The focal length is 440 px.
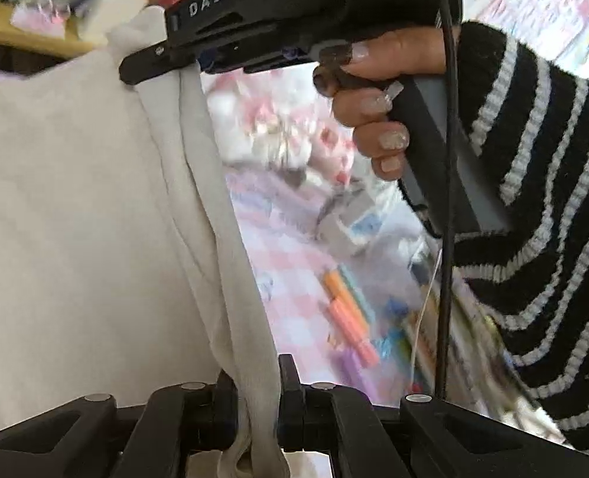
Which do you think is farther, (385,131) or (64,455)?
(385,131)

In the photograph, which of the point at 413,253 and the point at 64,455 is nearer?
the point at 64,455

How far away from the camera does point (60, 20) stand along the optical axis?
403 mm

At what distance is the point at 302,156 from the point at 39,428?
0.490 meters

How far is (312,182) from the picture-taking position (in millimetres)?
558

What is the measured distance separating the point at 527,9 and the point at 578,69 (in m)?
0.475

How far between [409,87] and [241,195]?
1.028 feet

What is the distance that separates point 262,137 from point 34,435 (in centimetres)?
43.5

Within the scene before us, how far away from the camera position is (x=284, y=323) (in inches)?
14.74

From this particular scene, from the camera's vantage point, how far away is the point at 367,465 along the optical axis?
0.218ft

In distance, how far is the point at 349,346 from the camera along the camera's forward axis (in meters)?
0.406

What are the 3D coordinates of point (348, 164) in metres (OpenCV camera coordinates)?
(0.074, -0.102, 0.600)

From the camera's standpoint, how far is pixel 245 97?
0.452m

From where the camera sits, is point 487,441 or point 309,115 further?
point 309,115

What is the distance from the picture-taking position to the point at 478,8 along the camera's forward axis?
947mm

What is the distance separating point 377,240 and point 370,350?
0.162 meters

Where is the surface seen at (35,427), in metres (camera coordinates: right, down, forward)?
(-0.051, 0.037, 0.071)

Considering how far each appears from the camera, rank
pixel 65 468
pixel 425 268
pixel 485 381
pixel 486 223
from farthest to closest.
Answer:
pixel 425 268, pixel 485 381, pixel 486 223, pixel 65 468

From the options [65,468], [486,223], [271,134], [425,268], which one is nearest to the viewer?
[65,468]

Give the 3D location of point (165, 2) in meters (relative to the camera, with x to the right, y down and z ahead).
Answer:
(-0.148, -0.284, 0.453)

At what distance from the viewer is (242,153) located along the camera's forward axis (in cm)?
47.0

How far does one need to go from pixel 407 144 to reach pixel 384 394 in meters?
0.279

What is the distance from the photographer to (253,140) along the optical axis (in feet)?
1.539
